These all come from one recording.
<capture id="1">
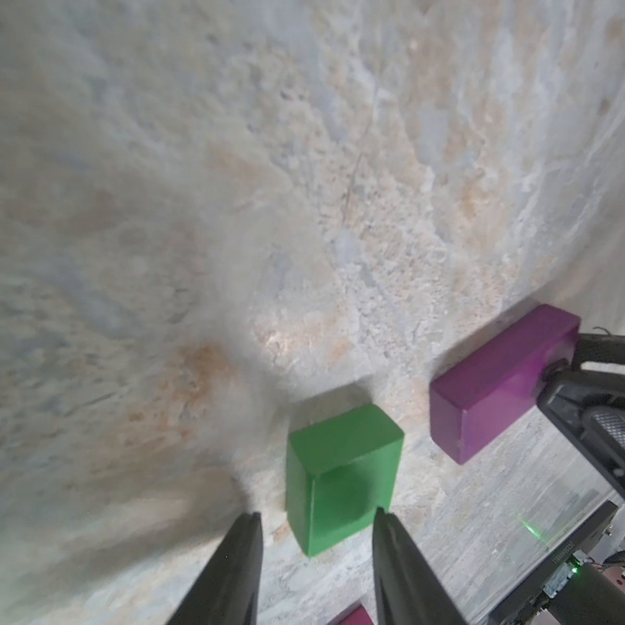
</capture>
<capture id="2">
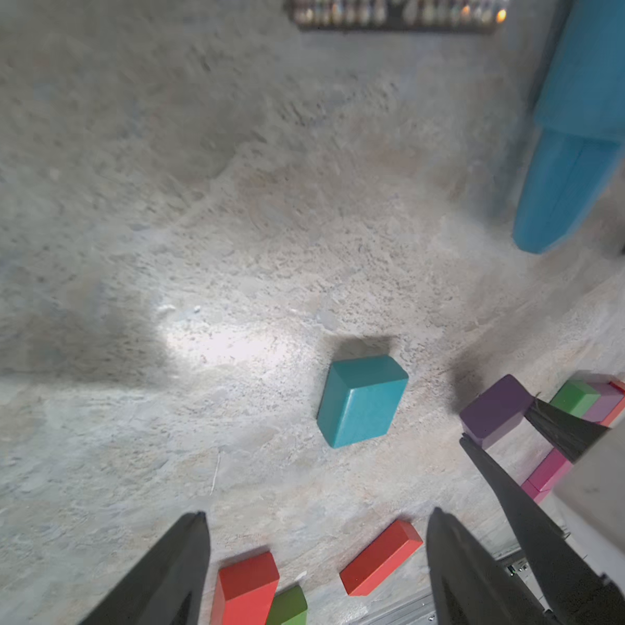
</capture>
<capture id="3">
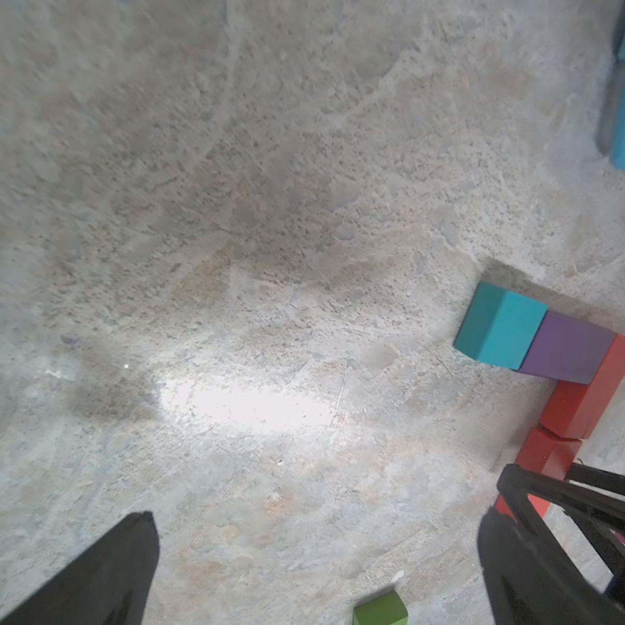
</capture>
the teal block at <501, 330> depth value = 14.4 cm
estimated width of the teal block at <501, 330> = 3.1 cm
